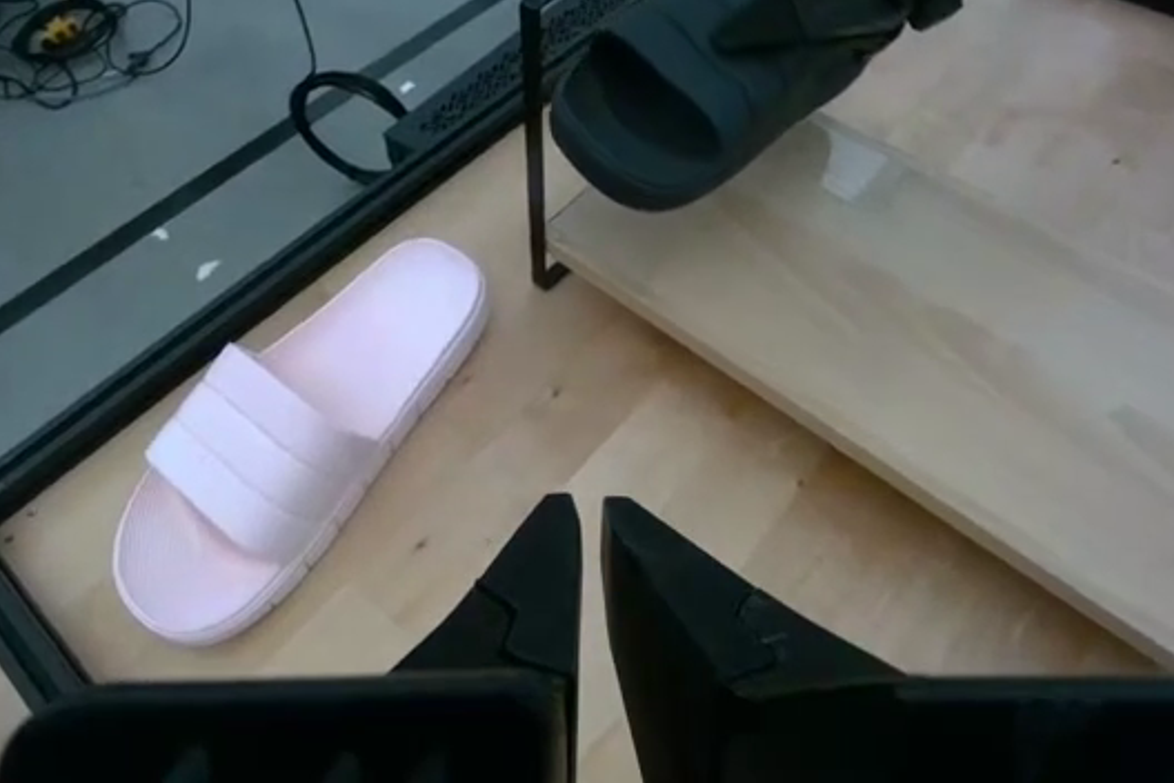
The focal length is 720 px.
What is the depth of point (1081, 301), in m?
0.372
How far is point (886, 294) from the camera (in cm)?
37.9
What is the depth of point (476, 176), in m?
0.493
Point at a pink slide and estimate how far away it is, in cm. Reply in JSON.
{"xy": [299, 441], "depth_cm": 32.8}
